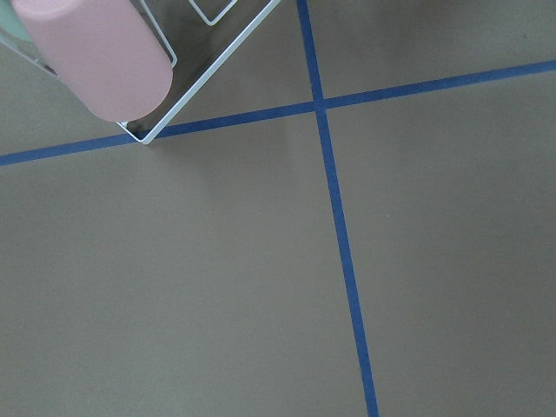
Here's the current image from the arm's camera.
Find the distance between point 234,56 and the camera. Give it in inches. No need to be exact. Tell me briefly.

15 inches, roughly.

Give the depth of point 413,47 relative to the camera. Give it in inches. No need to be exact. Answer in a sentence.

I'd say 15 inches.

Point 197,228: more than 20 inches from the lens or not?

No.

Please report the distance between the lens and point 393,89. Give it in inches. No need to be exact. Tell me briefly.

Looks like 15 inches.

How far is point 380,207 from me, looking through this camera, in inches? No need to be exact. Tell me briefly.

Roughly 15 inches.

